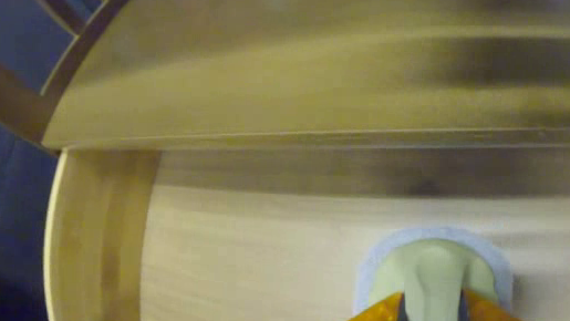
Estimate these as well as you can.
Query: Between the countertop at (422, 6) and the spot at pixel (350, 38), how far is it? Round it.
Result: Around 0.03 metres.
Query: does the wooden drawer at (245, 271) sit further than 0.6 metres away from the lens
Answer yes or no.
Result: No.
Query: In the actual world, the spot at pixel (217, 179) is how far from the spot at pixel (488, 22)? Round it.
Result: Around 0.23 metres.
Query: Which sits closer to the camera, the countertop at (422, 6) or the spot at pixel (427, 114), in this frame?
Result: The spot at pixel (427, 114).
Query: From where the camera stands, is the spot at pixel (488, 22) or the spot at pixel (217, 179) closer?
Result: The spot at pixel (488, 22).
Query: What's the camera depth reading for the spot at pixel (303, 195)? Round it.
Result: Around 0.24 metres.
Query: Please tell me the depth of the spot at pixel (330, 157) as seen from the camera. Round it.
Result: Around 0.24 metres.
